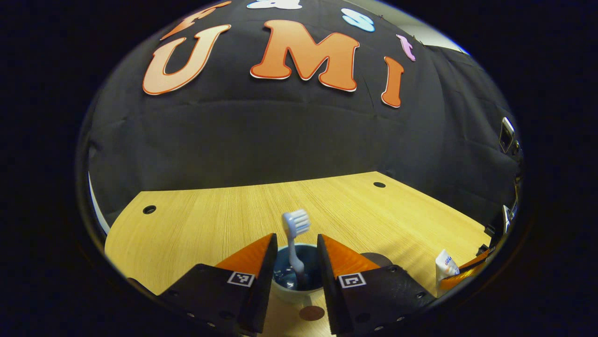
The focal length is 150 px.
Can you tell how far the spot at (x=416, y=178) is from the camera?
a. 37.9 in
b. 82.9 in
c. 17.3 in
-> a. 37.9 in
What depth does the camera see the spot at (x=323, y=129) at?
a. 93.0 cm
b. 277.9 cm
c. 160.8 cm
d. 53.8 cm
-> d. 53.8 cm
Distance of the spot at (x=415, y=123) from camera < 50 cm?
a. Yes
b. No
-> b. No
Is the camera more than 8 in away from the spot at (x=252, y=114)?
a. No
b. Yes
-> b. Yes
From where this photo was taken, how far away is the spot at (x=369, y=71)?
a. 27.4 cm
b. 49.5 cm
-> b. 49.5 cm
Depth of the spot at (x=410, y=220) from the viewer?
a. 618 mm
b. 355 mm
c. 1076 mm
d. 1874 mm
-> b. 355 mm
